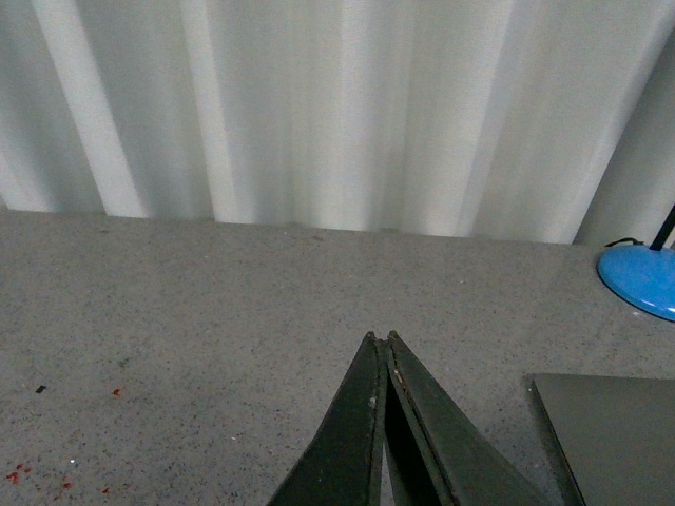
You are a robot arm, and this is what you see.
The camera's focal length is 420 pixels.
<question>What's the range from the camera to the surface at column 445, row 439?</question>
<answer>6.7 centimeters</answer>
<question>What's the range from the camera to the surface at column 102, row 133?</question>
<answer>51.1 centimeters</answer>
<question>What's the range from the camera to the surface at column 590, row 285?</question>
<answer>50.7 centimeters</answer>
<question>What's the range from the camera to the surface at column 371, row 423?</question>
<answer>6.9 centimeters</answer>
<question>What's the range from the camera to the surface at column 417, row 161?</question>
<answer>53.1 centimeters</answer>
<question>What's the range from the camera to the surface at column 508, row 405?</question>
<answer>35.5 centimeters</answer>
